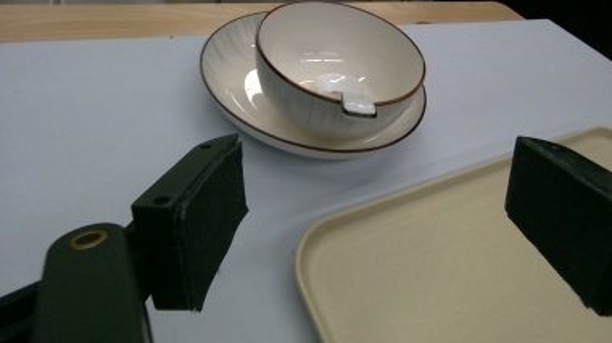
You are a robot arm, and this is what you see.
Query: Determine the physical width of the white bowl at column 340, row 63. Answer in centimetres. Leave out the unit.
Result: 10.9
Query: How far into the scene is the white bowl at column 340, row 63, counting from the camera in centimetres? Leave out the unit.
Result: 27.7
